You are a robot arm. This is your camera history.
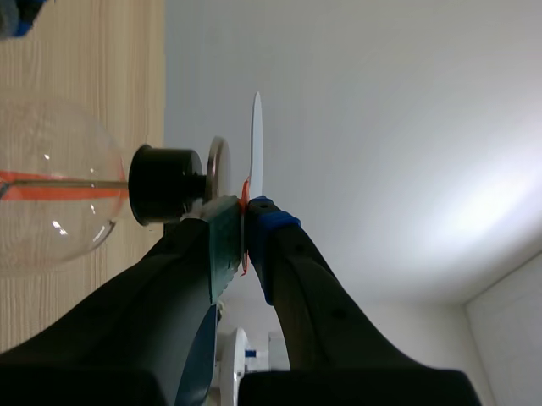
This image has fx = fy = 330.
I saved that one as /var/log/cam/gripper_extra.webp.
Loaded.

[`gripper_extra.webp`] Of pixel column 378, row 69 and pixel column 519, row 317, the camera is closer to pixel column 378, row 69.
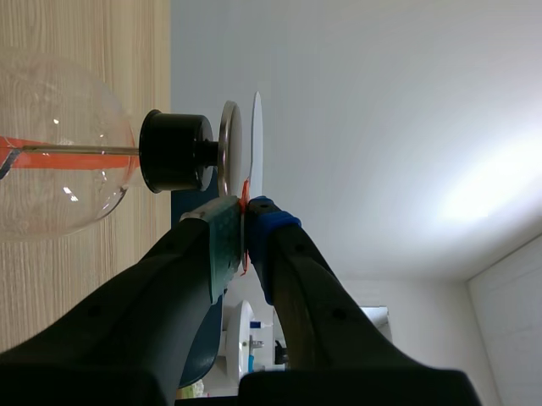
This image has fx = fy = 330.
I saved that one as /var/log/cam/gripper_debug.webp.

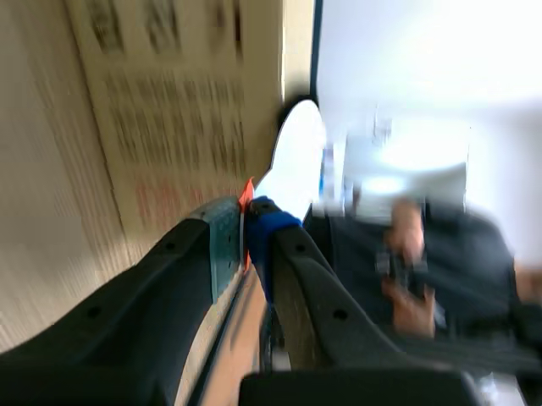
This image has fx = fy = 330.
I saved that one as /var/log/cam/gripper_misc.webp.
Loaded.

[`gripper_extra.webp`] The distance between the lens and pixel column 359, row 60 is 0.98 m.
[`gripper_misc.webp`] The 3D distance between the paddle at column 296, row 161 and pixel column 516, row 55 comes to 2.08 m.
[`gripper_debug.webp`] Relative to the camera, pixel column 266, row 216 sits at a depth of 0.11 m.
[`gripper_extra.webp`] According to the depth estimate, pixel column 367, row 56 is 0.96 m from the camera.
